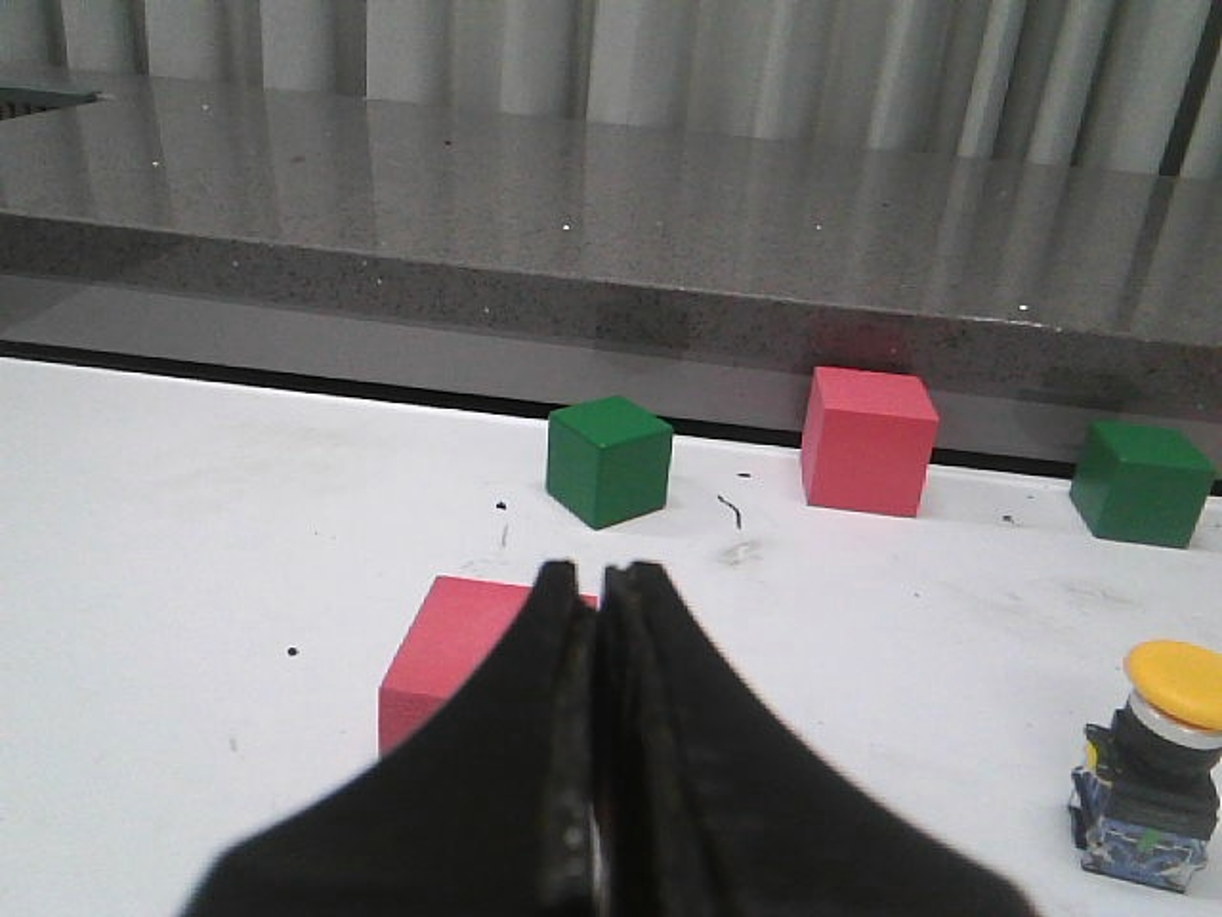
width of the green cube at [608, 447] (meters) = 0.064
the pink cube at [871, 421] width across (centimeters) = 6.7
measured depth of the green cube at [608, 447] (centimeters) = 46.4
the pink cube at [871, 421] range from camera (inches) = 19.5
